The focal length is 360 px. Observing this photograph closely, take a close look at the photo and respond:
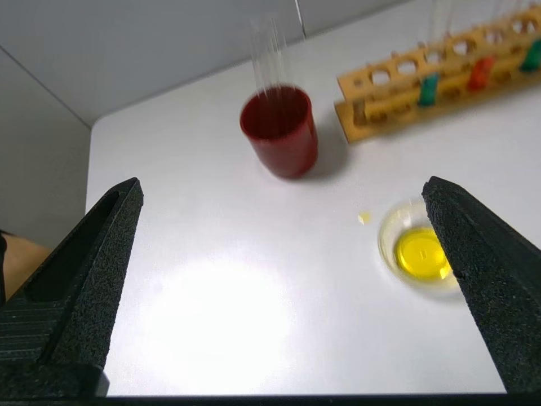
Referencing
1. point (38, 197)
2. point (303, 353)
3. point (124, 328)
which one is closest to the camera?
point (303, 353)

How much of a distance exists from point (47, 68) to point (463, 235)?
2.044 feet

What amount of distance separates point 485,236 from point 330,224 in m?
0.336

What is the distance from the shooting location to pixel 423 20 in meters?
0.523

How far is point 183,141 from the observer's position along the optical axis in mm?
548

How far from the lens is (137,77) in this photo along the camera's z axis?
1.905 ft

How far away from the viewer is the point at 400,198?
0.419 m

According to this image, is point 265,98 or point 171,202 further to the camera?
point 171,202

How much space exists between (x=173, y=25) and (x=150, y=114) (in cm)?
14.9

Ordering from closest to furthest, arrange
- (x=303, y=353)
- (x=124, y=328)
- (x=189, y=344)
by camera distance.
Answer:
(x=303, y=353) < (x=189, y=344) < (x=124, y=328)

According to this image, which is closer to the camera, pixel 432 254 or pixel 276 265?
pixel 432 254

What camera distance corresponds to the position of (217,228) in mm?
466

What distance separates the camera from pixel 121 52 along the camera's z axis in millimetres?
536

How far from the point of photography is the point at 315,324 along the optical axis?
38.3cm

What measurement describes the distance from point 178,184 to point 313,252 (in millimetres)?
222

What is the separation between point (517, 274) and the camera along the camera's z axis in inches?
3.18

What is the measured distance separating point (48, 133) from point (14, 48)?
18.3 cm

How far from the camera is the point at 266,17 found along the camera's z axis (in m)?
0.531

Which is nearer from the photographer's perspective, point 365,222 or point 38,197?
point 365,222

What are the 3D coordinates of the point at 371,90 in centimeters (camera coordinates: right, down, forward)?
(10.6, -11.8, 38.5)

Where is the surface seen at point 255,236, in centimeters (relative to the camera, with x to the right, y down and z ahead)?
(-1.9, 4.1, 44.7)

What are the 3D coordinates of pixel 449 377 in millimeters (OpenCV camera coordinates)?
(161, 157, 332)

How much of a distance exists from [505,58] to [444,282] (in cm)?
27.4
